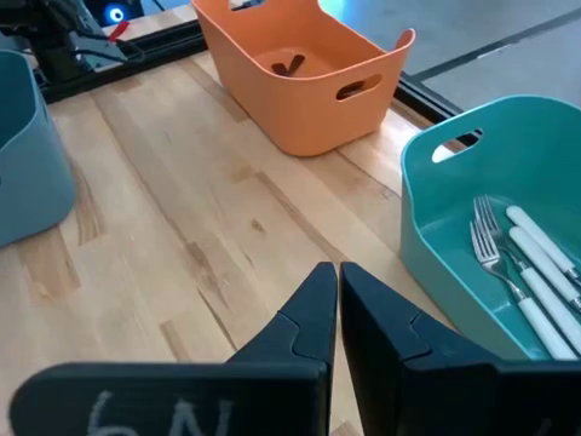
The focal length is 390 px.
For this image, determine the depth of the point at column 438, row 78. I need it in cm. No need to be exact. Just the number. 211
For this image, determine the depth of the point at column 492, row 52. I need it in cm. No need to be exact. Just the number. 225
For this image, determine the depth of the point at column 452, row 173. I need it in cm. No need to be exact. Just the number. 37
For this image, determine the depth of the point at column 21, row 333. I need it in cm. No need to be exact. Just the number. 35
